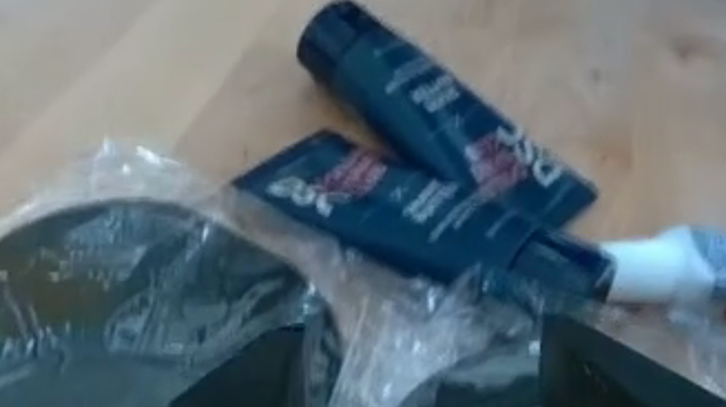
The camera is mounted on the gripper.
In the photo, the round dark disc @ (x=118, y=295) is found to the left of the gripper.
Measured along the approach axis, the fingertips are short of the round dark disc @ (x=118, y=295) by five centimetres.
